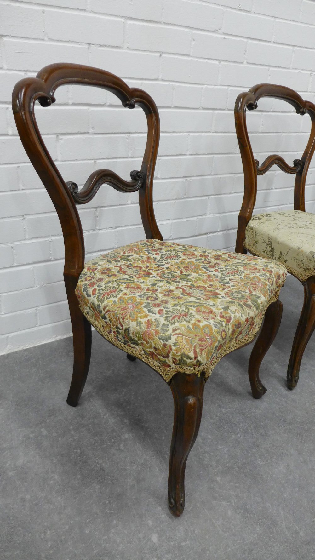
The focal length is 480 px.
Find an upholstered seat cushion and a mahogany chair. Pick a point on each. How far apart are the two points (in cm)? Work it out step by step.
Upholstered seat cushion: at (178, 301), depth ≈ 96.9 cm
Mahogany chair: at (150, 279), depth ≈ 106.7 cm
Offset across the image ≈ 7.4 cm
Depth offset = 106.7 - 96.9 = 9.8 cm
Total distance = sqrt(offset across the image^2 + depth offset^2) = sqrt(7.4^2 + 9.8^2) = 12.3 cm
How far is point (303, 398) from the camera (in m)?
1.39
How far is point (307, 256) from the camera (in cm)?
127.8
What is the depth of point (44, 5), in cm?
119.1
